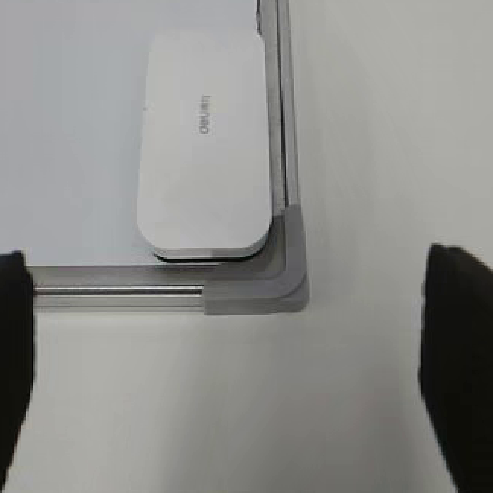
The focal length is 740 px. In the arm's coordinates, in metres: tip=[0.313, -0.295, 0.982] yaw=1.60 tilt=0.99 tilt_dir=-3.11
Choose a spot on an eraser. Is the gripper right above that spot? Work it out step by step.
Eraser: pixel (201, 145)
Spot straight below the gripper: (222, 489)
Gap right in the image ≈ -0.008 m
Gap up in the image ≈ 0.142 m
Image right, in the arm's axes = (cos(yaw), sin(yaw)) = (cos(1.60), sin(1.60)) = (-0.029, 1.000)
Image up, in the arm's axes = (-sin(yaw), cos(yaw)) = (-1.000, -0.029)
Move = gap right × image right + gap up × image up = -0.008 × (-0.029, 1.000) + 0.142 × (-1.000, -0.029) = (-0.142, -0.012) m
Target = tip + move = (0.313, -0.295) + (-0.142, -0.012) = (0.171, -0.307) m
Distance to move = √((-0.142)² + (-0.012)²) = 0.143 m
Lined up (within 0.02 m)? 0.143 ≥ 0.02, so no
